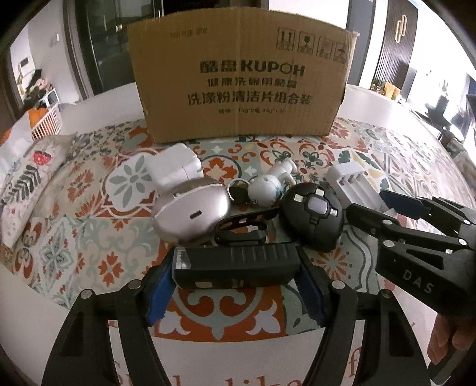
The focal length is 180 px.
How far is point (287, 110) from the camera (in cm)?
18.3
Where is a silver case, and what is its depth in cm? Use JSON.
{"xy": [190, 212], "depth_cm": 12.1}
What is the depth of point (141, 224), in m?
0.147
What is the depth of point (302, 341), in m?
0.094
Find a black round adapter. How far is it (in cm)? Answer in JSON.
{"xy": [312, 215], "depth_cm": 12.4}
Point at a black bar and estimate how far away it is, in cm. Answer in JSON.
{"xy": [234, 264], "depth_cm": 9.4}
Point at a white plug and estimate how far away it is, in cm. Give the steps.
Position in the image: (174, 167)
Edges: (150, 177), (197, 156)
Size in the image = sqrt((197 - 150)^2 + (177 - 156)^2) = 51 px
True size ≈ 4.4 cm
Distance from the camera = focal length * true size / size in the image = 180 * 4.4 / 51 = 15.5 cm
